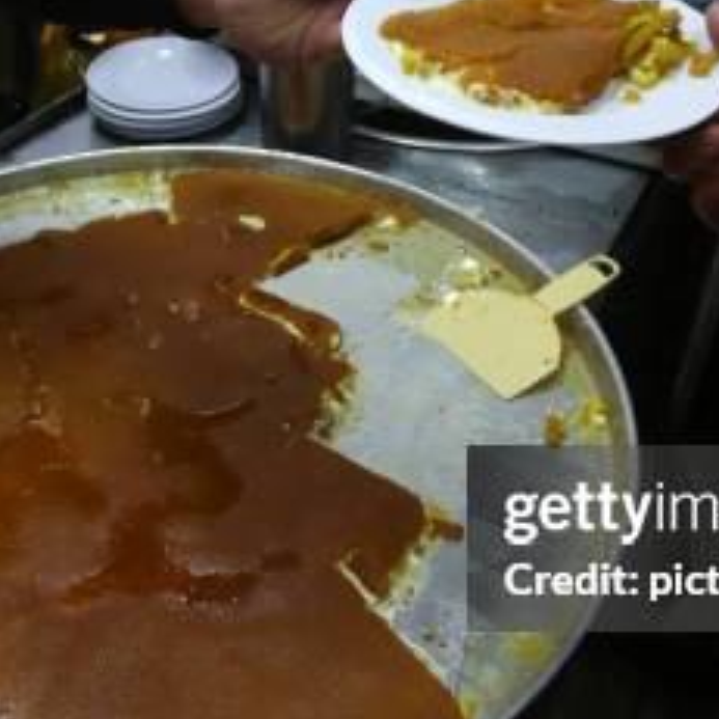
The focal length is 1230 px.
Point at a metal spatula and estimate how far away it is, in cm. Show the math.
Location: (515, 325)
Edges: (452, 353), (617, 275)
Size in pixels = √((617 − 452)² + (353 − 275)²) = 183 px
Physical size ≈ 12.7 cm
Distance = focal length × physical size ÷ size in pixels = 1230 × 12.7 ÷ 183 = 85.4 cm
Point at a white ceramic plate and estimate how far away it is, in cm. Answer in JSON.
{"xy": [521, 122], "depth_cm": 80.3}
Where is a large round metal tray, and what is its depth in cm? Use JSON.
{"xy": [375, 427], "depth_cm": 81.5}
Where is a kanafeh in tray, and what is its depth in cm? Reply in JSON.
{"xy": [35, 558], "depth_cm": 73.0}
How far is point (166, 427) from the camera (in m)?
0.81
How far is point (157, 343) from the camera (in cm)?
87.0
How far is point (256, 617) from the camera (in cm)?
70.1
